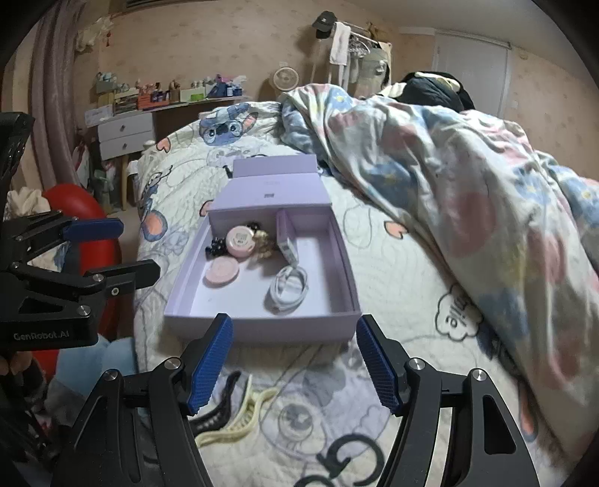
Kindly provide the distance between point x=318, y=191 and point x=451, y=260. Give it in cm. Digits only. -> 28.4
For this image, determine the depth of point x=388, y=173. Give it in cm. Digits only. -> 47.9
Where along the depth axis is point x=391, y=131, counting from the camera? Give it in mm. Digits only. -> 483
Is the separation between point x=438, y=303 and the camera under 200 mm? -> Nope
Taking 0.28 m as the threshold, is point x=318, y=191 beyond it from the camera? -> Yep
